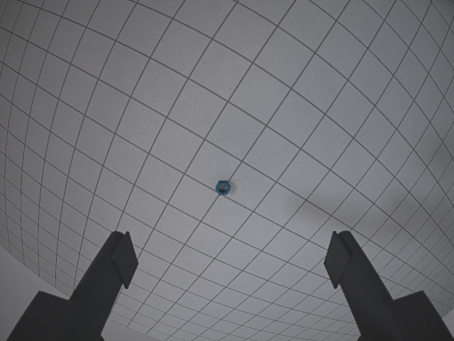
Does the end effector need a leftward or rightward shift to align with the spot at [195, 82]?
Left

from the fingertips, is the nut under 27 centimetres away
Yes

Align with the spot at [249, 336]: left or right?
Right

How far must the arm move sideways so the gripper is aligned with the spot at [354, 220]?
Right 14.8 centimetres

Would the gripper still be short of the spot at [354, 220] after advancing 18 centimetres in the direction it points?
No

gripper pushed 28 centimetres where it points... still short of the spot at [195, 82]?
No

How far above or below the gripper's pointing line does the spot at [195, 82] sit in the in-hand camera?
Up 7.8 centimetres

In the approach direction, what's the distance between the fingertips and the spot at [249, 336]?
About 12.2 centimetres

